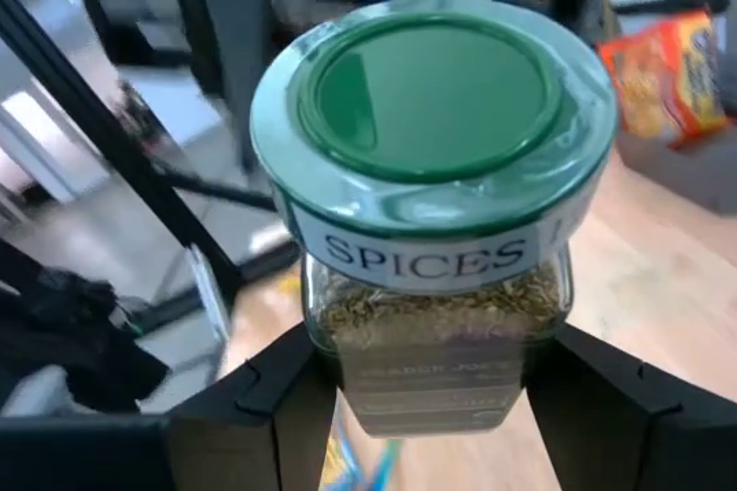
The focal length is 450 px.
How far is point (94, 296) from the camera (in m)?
0.743
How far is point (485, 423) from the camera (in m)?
0.113
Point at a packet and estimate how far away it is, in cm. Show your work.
Position in the image: (660, 61)
Endpoints: (652, 26), (690, 141)
Apparent size = √((690 - 652)² + (141 - 26)²) = 121 px
Physical size ≈ 14.0 cm
Distance = focal length × physical size / apparent size = 450 × 14.0 / 121 = 52.1 cm
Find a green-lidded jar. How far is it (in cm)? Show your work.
Position in the image: (434, 109)
Endpoints: (306, 253), (603, 166)
Apparent size = √((603 - 306)² + (253 - 166)²) = 309 px
Physical size ≈ 4.0 cm
Distance = focal length × physical size / apparent size = 450 × 4.0 / 309 = 5.8 cm
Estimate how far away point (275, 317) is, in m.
0.638
